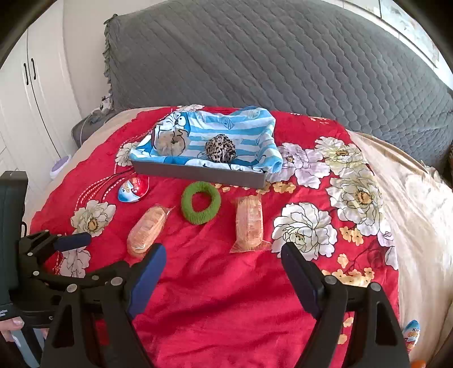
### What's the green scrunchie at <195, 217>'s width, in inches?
Probably around 2.7 inches.

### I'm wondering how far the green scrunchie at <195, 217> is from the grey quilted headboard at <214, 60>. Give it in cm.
About 62.2 centimetres apart.

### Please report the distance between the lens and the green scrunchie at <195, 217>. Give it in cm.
The green scrunchie at <195, 217> sits about 25.9 centimetres away.

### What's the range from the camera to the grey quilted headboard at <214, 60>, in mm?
Around 521 millimetres.

